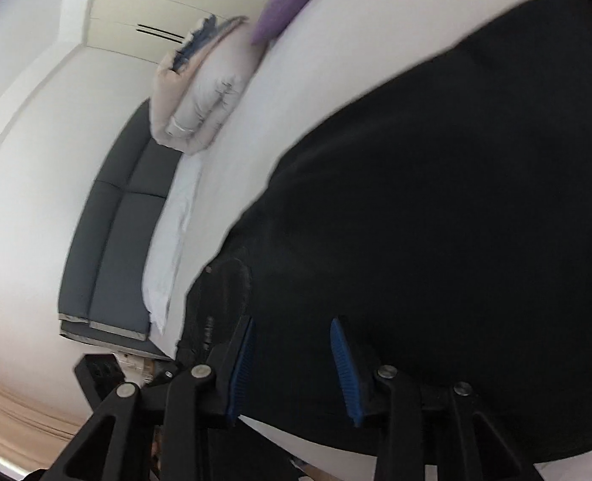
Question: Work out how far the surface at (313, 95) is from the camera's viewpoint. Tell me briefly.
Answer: 0.33 metres or so.

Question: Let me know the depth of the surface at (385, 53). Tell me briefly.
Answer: Maybe 0.21 metres.

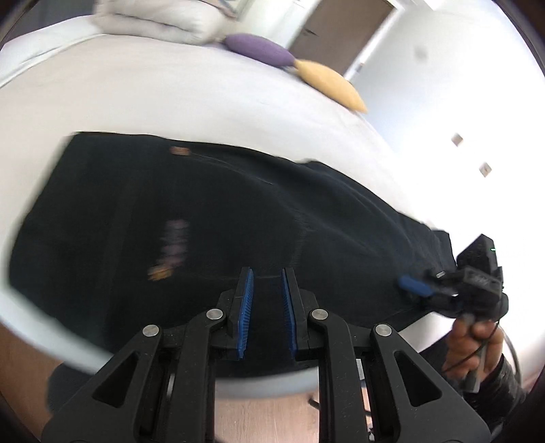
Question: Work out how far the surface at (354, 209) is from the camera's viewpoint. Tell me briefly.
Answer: 0.28 metres or so.

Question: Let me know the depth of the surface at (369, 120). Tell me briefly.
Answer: Maybe 2.29 metres.

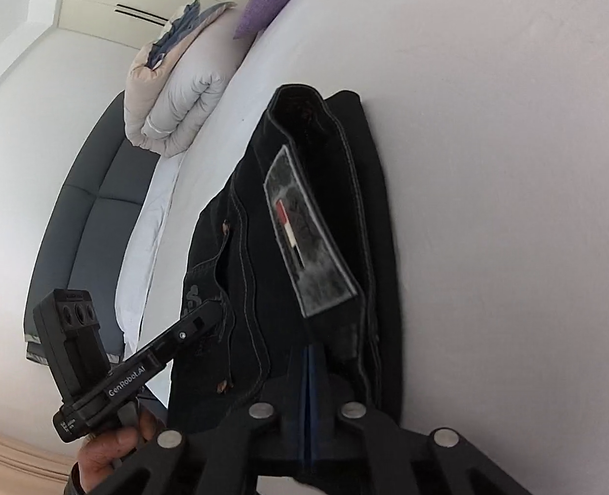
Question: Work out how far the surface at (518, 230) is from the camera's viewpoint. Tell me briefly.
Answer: 0.08 metres or so.

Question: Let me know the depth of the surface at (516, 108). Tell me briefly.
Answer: Maybe 0.09 metres.

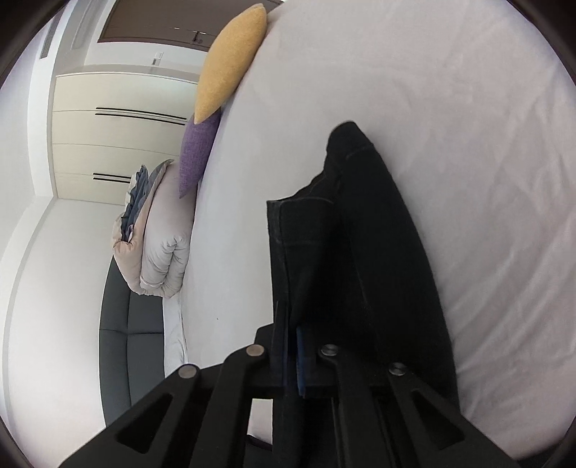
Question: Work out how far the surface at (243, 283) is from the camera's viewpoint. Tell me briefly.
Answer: 0.30 metres or so.

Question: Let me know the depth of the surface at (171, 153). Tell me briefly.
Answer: Maybe 2.35 metres.

